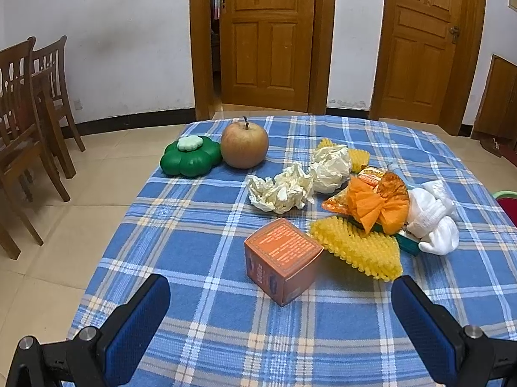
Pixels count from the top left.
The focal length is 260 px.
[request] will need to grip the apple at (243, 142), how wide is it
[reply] 6.6 centimetres
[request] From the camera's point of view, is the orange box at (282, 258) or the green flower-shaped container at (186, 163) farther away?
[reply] The green flower-shaped container
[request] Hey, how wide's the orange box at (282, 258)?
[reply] 6.3 centimetres
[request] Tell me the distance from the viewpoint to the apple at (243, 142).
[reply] 33.4 centimetres
